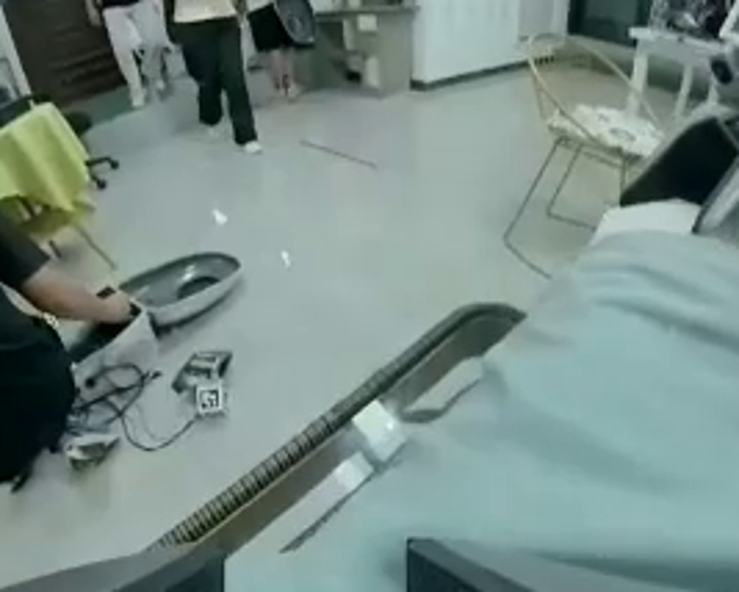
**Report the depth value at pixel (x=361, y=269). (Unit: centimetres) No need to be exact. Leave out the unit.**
152

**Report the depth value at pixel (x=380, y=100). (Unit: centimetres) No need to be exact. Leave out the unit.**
327

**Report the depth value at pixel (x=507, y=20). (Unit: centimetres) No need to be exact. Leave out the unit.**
372

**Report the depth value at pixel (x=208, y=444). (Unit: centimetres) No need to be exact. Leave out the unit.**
97

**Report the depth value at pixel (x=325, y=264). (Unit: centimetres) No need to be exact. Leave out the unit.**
155

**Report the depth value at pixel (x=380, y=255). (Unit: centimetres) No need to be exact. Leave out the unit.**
158

